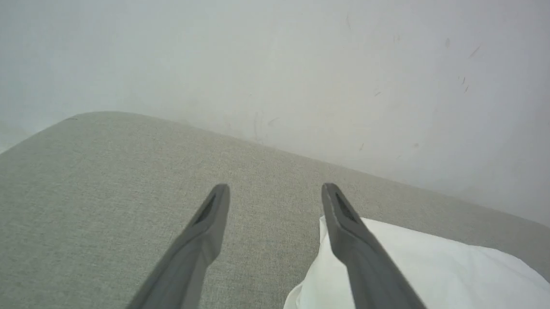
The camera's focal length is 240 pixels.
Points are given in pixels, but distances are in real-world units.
Between pixel (x=39, y=249) and pixel (x=196, y=227), the distance is 19.6 cm.
From the viewpoint of this photo, pixel (x=196, y=227) is 7.7 cm away.
Depth-wise, of pixel (x=90, y=225) and pixel (x=89, y=125), the nearer is pixel (x=90, y=225).
Looking through the camera, pixel (x=195, y=145) is about 36.9 cm away.
Measured from the camera, pixel (x=39, y=249) is 17.9 cm away.
In camera coordinates, pixel (x=123, y=219) has a depth of 21.7 cm.
The vector from pixel (x=195, y=145) to pixel (x=89, y=125) has a length of 15.5 cm.
From the viewpoint of this photo, pixel (x=285, y=56) is 48.8 cm away.
